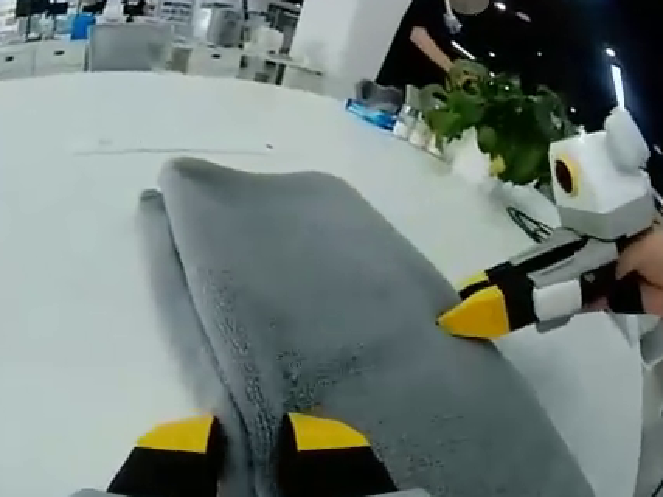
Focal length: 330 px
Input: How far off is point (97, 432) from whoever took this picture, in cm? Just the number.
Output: 8.7
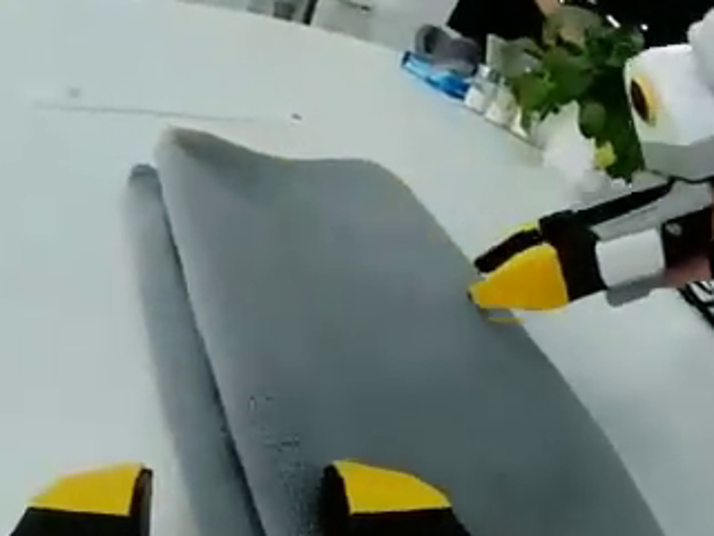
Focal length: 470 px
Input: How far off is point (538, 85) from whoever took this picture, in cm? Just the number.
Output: 66.5
